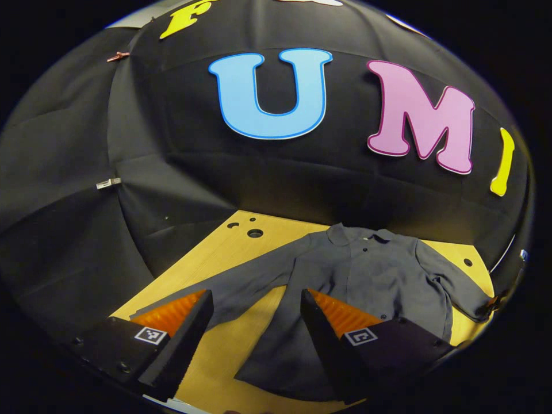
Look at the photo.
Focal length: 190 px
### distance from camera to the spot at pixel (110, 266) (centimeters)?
47.6

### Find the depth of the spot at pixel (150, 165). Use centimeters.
58.4

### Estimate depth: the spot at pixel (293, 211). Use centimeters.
65.2

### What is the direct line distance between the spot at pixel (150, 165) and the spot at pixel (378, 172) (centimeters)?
78.6

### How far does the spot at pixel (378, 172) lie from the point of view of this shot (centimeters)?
44.0

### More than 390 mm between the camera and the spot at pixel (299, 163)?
Yes.

